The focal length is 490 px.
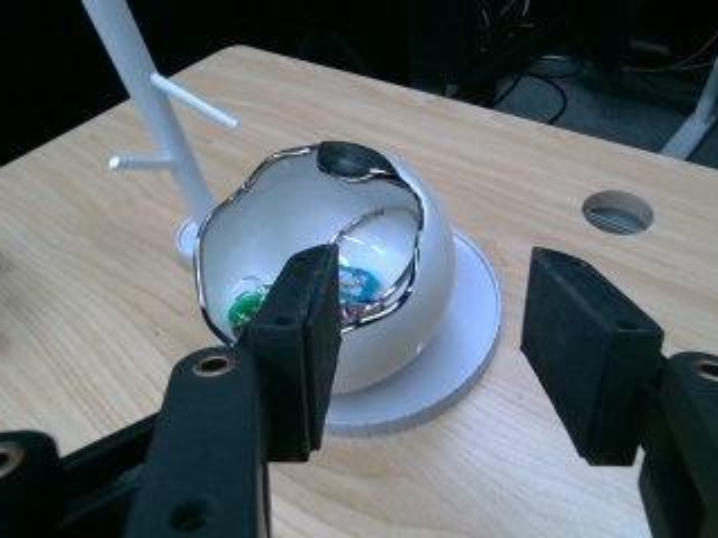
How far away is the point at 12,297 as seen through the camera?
1.281 ft

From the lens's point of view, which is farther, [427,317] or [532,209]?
[532,209]

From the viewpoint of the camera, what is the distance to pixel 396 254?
30.4 centimetres

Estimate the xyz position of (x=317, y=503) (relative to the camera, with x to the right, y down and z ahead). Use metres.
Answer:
(-0.020, 0.118, 0.247)

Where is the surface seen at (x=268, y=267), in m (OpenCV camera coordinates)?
(-0.054, -0.001, 0.302)

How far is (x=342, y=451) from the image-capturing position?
0.263 m

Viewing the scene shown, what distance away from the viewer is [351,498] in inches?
9.66

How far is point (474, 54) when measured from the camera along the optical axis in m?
1.563

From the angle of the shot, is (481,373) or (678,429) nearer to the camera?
(678,429)

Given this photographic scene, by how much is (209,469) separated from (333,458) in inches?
8.77

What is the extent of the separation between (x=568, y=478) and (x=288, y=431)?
20.8 centimetres

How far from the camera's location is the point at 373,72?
4.982 ft

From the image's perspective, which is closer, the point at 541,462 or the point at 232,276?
the point at 541,462

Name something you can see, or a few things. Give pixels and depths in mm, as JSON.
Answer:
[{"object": "bowl", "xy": [301, 225], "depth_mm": 309}]

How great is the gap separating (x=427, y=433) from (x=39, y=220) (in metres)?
0.398

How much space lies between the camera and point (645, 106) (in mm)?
1514

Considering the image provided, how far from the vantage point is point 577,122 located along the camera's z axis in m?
1.512

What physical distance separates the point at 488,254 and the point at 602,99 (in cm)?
153.4
